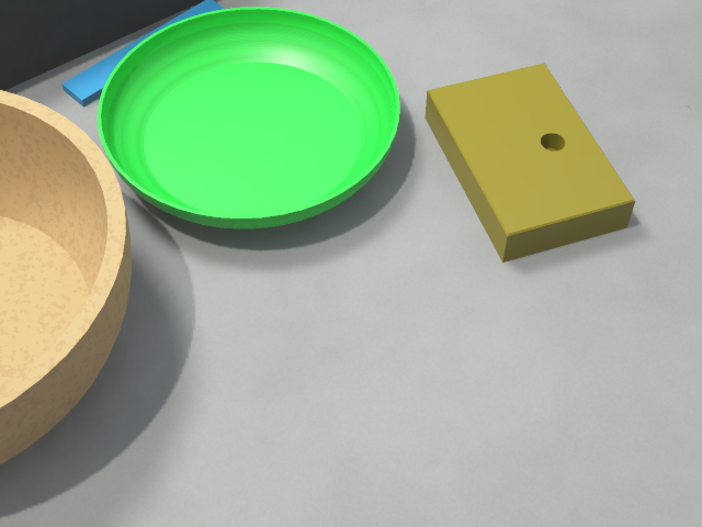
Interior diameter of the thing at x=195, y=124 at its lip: 4 inches
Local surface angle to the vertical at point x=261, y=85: 90 degrees
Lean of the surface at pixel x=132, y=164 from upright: 53 degrees
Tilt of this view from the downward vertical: 38 degrees
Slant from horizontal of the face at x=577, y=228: 90 degrees
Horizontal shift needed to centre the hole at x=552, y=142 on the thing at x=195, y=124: 4 inches
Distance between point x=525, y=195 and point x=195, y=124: 4 inches
